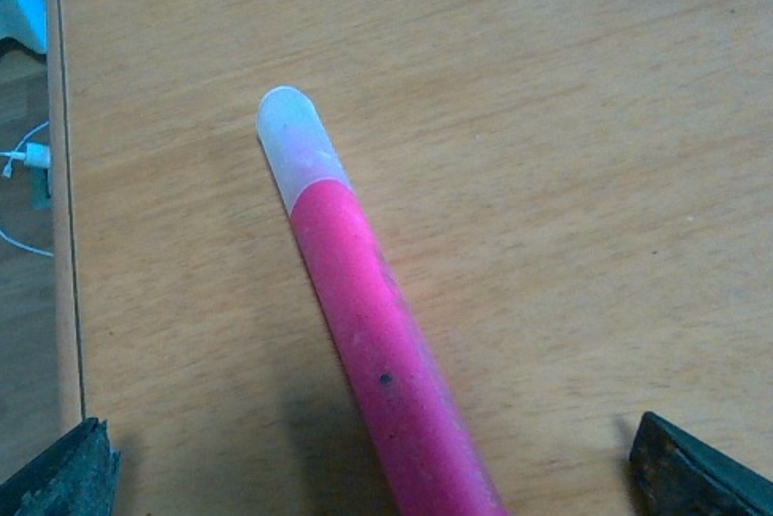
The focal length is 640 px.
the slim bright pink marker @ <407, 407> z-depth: 102 mm
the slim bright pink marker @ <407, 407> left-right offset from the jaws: right by 7 mm
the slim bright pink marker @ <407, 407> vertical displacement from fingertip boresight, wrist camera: up by 3 mm
